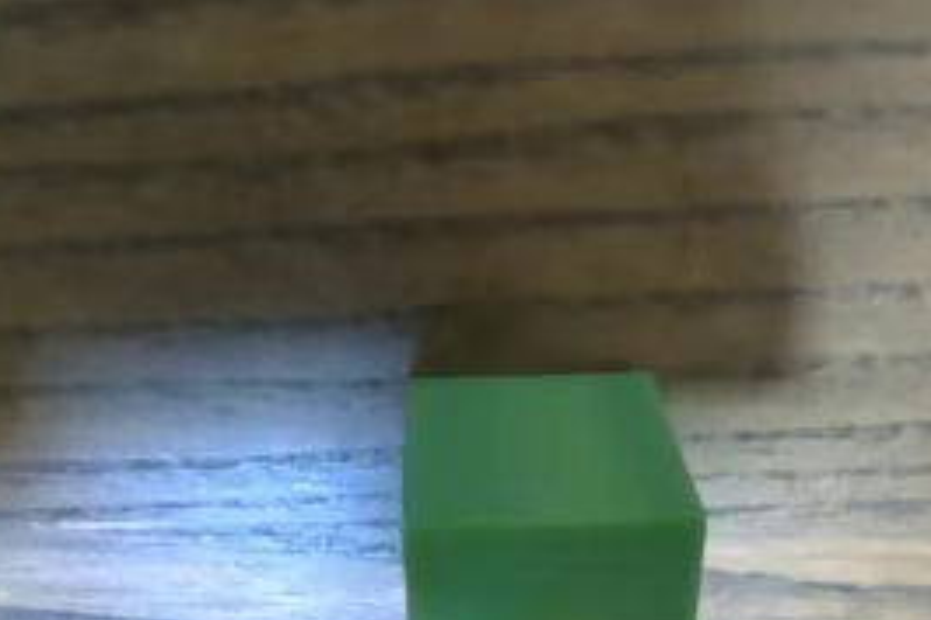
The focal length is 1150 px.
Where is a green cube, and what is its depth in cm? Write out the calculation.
Pixel: (554, 523)
Opposite edges: (407, 567), (701, 557)
Apparent size = sqrt((701 - 407)^2 + (567 - 557)^2) = 294 px
Actual size ≈ 2.5 cm
Depth = focal length * actual size / apparent size = 1150 * 2.5 / 294 = 9.8 cm
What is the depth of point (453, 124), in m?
0.11
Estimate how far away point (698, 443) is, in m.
0.13
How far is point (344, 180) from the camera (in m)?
0.12
